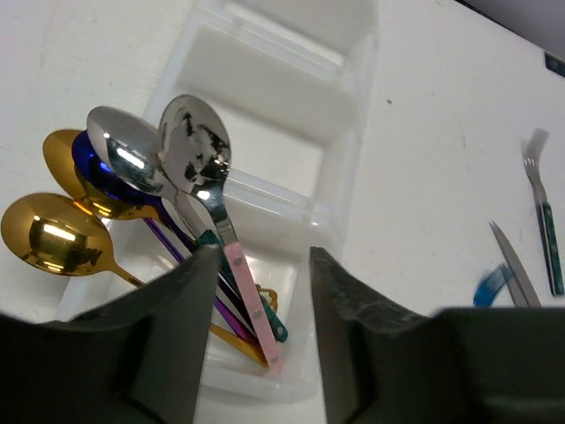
- How much more forward travel do the fingers need to be level with the teal-handled fork seen at (545,225)?
Options: 0.184m | 0.102m | 0.330m | 0.057m
- 0.184m
- In the direction the gripper is pointing, how far off is the pink spoon handle seen at (252,296)?
Options: 0.029m | 0.052m | 0.016m
- 0.029m
- In this picture, the pink spoon handle seen at (252,296) is left of the gripper or right?
Options: right | left
- left
- Determine if the end effector, advanced 0.3m along its pointing direction, would still be short of the knife seen at (516,274).
Options: Yes | No
- No
